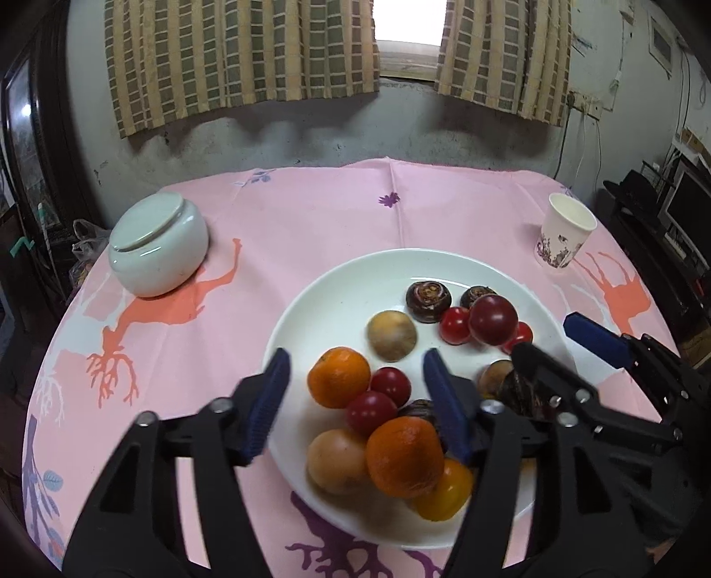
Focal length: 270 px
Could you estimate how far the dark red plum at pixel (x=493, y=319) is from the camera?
Approx. 17.9cm.
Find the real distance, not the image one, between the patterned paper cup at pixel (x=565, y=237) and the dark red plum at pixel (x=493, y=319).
Approx. 17.6cm.
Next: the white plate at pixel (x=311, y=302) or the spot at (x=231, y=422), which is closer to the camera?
The spot at (x=231, y=422).
